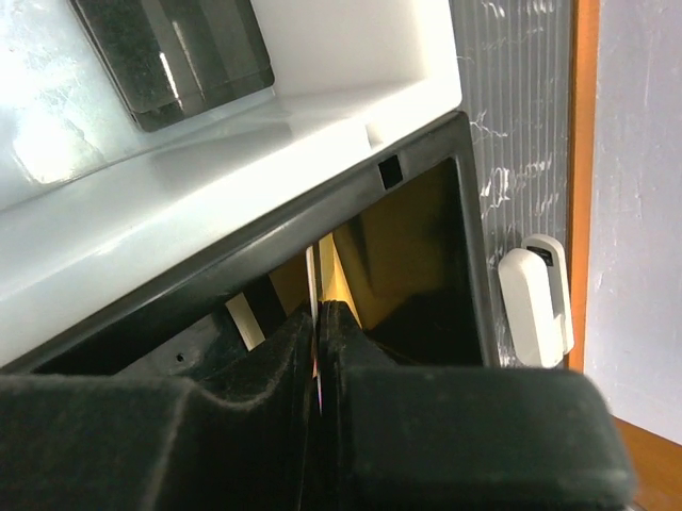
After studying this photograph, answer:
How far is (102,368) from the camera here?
6.9 cm

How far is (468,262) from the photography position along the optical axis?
129mm

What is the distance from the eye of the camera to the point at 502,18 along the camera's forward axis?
246mm

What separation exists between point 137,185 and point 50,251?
3.0 centimetres

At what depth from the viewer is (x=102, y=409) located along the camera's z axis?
0.03m

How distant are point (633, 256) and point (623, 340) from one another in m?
0.11

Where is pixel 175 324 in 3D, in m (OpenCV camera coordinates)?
(-0.030, 0.012, 0.075)

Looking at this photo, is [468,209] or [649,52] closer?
[468,209]

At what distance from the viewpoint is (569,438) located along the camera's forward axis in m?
0.03

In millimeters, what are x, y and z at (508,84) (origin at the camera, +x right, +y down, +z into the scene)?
(105, -111, 263)

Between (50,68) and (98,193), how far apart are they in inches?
1.93

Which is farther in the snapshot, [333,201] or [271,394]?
[333,201]

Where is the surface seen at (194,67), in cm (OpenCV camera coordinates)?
(-4.9, -6.4, 13.9)

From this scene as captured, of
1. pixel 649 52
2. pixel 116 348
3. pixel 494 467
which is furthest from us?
pixel 649 52

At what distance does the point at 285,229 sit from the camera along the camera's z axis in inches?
3.35

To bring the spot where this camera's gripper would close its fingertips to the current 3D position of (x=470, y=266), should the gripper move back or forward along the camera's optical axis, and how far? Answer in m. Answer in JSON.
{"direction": "back", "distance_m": 0.019}

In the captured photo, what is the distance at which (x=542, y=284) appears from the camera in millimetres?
277

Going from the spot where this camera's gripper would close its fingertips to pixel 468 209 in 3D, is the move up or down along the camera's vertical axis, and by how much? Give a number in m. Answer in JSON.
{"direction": "up", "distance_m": 0.031}

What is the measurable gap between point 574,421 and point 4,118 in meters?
0.14

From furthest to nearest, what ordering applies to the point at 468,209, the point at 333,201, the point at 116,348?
the point at 468,209
the point at 333,201
the point at 116,348

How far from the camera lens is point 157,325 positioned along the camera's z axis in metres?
0.07

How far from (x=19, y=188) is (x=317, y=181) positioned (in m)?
0.09

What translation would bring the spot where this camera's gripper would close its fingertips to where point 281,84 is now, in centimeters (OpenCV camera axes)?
(-1.4, -8.0, 0.1)

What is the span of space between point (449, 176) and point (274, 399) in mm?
78

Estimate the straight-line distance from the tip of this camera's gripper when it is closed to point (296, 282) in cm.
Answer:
1.5

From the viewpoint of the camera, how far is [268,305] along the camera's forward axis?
0.564ft

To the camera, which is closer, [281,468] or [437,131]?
[281,468]
